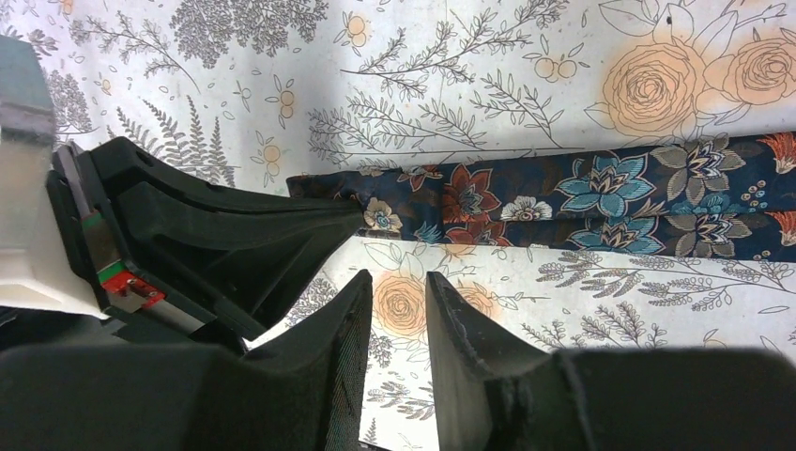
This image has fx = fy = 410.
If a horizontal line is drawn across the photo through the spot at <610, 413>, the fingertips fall above it.
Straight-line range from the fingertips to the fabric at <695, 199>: 134 millimeters.
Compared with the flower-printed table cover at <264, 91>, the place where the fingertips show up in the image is lower.
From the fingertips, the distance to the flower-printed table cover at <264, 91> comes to 172 millimeters.
